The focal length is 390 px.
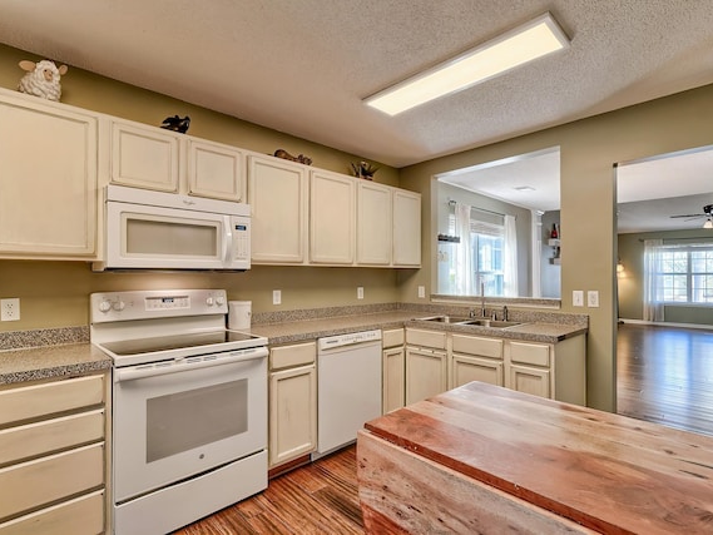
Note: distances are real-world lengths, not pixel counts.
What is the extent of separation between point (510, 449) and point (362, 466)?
47 cm

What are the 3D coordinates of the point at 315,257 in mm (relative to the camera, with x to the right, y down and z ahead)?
(-332, -82, 3202)

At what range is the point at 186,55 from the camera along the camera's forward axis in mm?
2231

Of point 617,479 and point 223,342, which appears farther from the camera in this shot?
point 223,342

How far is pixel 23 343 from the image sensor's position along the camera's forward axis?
7.27 feet

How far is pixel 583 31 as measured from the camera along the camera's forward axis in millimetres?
1897

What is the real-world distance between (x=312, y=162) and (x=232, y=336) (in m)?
1.79

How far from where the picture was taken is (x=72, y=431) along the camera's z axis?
6.06ft

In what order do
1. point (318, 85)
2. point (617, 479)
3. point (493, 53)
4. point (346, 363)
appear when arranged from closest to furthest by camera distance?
point (617, 479) → point (493, 53) → point (318, 85) → point (346, 363)

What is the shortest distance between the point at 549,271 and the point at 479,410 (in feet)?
22.8

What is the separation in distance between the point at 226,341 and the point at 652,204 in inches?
296

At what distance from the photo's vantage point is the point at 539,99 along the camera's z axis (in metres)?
2.63

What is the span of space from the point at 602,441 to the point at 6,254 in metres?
2.62

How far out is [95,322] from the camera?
7.70ft

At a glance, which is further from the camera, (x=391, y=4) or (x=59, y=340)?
(x=59, y=340)

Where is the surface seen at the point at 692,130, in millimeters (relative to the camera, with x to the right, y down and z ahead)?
(2225, -904, 2480)

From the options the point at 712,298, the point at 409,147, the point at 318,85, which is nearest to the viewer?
the point at 318,85

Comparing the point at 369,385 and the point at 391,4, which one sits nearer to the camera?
the point at 391,4

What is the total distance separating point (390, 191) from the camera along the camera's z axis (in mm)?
3824

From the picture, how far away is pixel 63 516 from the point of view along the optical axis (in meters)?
1.83

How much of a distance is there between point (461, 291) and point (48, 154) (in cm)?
436

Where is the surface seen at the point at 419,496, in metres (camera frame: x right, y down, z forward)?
(0.18, 0.64, 1.07)

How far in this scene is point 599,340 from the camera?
286 cm
